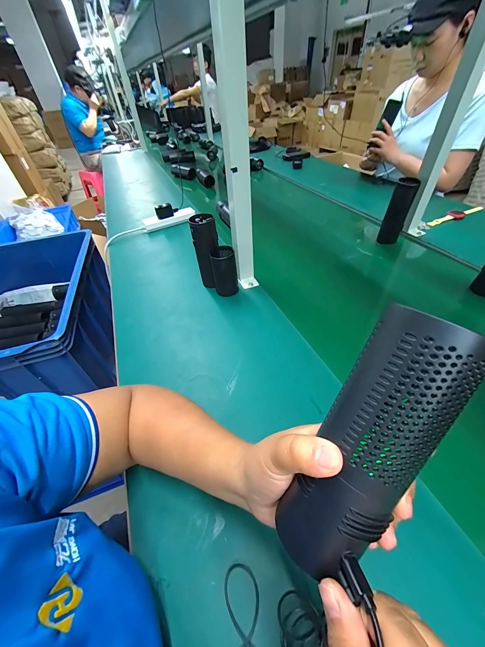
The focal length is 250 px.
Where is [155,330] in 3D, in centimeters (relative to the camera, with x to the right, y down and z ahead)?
(-18.2, 1.5, 53.3)

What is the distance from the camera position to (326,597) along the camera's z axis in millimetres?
136

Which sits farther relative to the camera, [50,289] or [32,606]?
[50,289]

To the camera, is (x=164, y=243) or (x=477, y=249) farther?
(x=164, y=243)

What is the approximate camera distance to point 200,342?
504mm

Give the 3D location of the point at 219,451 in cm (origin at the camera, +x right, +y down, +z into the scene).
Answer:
(-2.0, 11.6, 22.9)

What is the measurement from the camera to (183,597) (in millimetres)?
258

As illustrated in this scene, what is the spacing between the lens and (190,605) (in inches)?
10.02

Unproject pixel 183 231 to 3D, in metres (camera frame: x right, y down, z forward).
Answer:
(-0.209, -0.324, 0.893)

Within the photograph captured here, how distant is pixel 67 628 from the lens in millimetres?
161

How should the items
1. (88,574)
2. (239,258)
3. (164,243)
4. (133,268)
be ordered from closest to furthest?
(88,574) → (239,258) → (133,268) → (164,243)

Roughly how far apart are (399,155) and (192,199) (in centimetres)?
95.0

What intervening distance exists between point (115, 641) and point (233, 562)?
0.126m

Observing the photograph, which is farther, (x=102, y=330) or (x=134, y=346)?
(x=102, y=330)

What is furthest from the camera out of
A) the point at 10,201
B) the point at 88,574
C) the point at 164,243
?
the point at 10,201

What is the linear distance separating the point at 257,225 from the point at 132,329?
1.282 meters

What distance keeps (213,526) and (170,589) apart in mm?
66

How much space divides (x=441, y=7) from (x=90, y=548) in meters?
1.380

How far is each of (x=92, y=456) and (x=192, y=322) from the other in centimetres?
32.3

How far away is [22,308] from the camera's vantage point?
885 mm

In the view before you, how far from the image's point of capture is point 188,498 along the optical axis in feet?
1.031

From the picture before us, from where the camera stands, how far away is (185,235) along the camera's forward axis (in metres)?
0.866

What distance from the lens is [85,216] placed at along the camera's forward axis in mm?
2268
